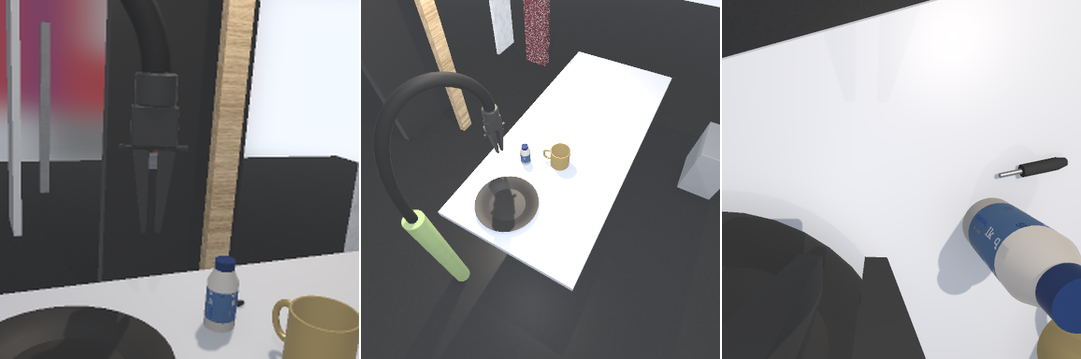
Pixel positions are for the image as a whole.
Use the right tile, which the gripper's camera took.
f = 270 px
(1) Of the point at (779, 136) and the bottle at pixel (1038, 265), which sits deeper in the scene?
Solution: the point at (779, 136)
(2) In this picture, how far from the camera is the point at (941, 268)?
Solution: approx. 9.4 inches
(3) Taking 20 inches as the threshold, is the point at (1036, 188) beyond it from the camera? Write 1 for yes and 0 for no.
Solution: 0
(4) Tell me how far into the scene the plug at pixel (1037, 167) sits, measured from the camera.
Solution: approx. 8.6 inches
(5) Looking at this photo, is the point at (804, 189) or the point at (1043, 331) farther from where the picture was taken?
Solution: the point at (1043, 331)
